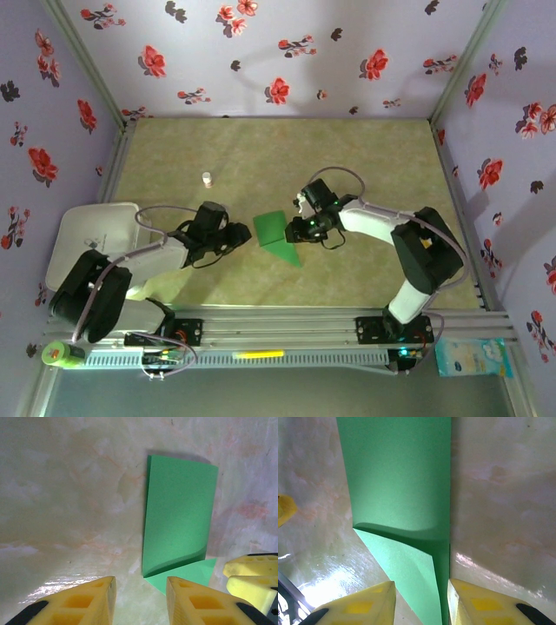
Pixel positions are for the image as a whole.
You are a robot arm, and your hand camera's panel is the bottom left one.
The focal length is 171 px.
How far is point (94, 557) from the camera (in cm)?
11.6
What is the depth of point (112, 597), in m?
0.087
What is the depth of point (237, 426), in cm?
22.0
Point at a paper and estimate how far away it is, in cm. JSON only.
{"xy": [180, 513], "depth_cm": 16.9}
